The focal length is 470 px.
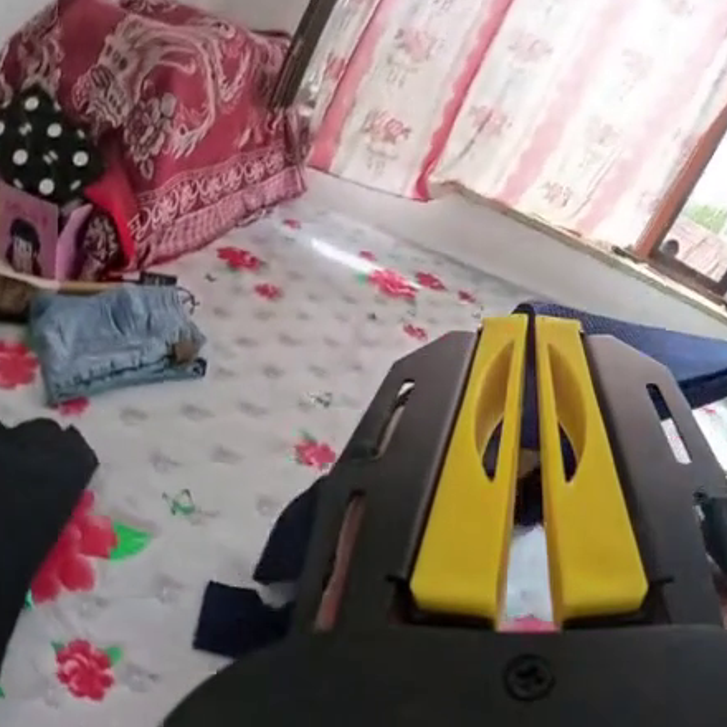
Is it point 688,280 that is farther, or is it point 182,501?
point 688,280

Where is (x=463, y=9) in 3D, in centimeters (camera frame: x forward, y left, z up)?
(153.3, -29.4, 143.6)

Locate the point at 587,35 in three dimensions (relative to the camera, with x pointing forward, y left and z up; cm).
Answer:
(150.6, -85.2, 142.1)

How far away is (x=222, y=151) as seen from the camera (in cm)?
144.4

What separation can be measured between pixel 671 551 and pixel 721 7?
98.71 inches

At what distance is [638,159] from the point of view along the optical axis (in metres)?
1.783

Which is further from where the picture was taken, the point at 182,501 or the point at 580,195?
the point at 580,195

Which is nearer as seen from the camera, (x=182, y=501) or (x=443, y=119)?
(x=182, y=501)

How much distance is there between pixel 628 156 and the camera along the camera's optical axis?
70.16 inches

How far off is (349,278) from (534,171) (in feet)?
3.323

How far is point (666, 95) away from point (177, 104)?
2003 mm

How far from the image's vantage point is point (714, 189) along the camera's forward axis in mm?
1883

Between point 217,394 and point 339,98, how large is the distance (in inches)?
55.45

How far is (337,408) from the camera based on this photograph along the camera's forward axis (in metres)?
1.138

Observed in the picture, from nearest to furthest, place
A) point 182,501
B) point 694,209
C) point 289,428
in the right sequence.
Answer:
point 182,501 < point 289,428 < point 694,209

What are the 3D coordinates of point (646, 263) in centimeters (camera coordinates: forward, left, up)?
(202.0, -142.6, 51.2)

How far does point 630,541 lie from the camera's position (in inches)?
2.41

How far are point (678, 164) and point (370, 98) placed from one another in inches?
60.10

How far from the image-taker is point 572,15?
147.1cm

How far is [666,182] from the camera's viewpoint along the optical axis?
1.825 m

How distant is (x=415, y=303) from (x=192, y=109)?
0.990 meters

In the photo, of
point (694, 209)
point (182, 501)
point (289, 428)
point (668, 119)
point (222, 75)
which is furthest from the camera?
point (694, 209)

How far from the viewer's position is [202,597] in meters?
0.680
